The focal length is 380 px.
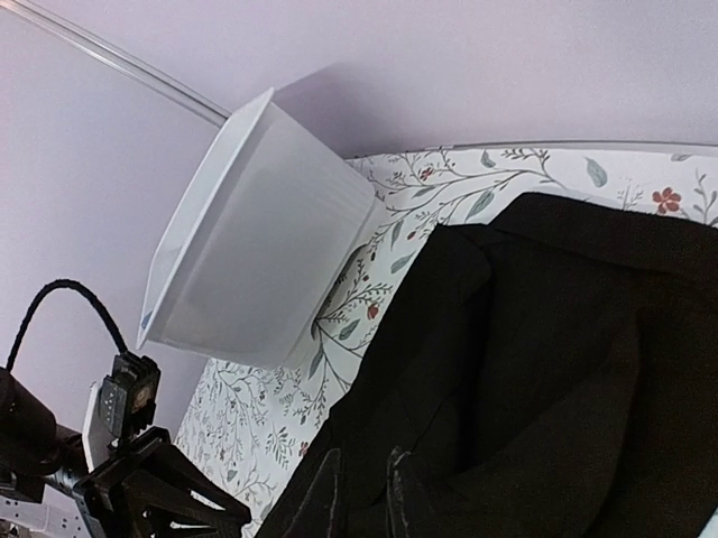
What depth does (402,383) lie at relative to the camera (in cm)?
24.7

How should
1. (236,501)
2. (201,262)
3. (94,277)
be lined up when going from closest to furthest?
(236,501), (201,262), (94,277)

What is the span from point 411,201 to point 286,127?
0.141 m

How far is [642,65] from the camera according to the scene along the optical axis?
5.96 inches

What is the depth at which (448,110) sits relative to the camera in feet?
1.035

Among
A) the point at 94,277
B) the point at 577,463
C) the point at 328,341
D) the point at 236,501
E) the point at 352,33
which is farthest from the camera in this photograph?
the point at 94,277

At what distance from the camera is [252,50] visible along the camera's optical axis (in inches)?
14.53

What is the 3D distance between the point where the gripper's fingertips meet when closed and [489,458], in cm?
11.9

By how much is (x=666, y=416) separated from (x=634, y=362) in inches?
1.22

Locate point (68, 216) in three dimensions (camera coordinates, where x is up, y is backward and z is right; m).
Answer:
(0.089, -0.540, -0.520)

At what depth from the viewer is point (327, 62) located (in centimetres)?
33.1

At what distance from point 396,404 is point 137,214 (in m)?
0.592

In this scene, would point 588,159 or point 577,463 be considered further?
point 588,159

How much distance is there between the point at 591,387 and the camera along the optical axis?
151 mm

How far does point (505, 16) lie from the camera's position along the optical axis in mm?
181

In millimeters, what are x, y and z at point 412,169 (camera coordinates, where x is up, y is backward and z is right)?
(104, -397, 54)

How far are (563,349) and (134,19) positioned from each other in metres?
0.609

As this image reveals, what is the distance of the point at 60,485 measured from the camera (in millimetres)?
195

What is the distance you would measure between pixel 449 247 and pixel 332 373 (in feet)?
0.537

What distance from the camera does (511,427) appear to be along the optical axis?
18.6 cm

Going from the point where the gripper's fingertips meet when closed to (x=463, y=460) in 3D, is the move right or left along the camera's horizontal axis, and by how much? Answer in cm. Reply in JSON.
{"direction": "right", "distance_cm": 5.6}

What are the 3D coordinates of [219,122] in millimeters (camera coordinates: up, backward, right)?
(269, -646, -264)

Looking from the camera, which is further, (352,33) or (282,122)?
(282,122)

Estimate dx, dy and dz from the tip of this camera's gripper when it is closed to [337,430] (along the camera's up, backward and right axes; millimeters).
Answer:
(-82, -201, -21)

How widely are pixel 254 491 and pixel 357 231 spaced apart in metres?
0.310

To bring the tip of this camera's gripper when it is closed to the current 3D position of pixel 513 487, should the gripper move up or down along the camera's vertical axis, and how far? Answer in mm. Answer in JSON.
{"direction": "down", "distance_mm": 53}

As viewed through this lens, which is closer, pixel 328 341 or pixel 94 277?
pixel 328 341
